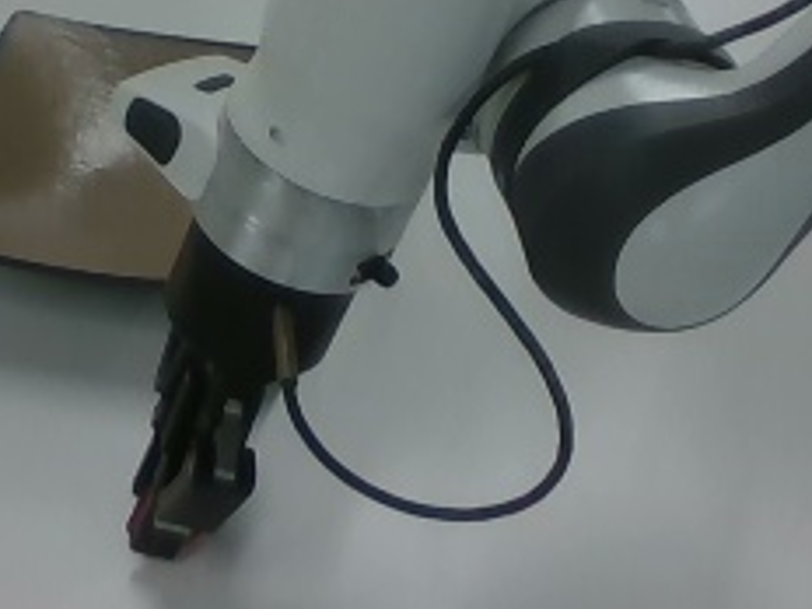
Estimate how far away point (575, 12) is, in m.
0.796
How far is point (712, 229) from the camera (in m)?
0.737
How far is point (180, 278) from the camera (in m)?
0.873
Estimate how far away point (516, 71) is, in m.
0.798
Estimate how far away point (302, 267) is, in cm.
82.7
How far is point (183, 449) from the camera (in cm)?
91.6
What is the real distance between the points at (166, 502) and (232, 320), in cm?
9.4
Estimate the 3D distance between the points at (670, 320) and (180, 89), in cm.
22.1
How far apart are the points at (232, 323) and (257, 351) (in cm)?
1.6
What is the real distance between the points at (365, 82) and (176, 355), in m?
0.198
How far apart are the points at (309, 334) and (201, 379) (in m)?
0.062
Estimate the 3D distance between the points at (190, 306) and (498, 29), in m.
0.177
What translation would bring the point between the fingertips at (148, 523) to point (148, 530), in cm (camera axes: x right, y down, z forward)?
0.0, -0.3, -3.2
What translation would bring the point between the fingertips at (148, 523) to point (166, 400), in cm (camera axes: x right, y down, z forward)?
0.8, -5.9, -2.6
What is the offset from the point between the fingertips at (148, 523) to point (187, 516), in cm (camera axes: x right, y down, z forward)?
1.7, -1.5, -6.5
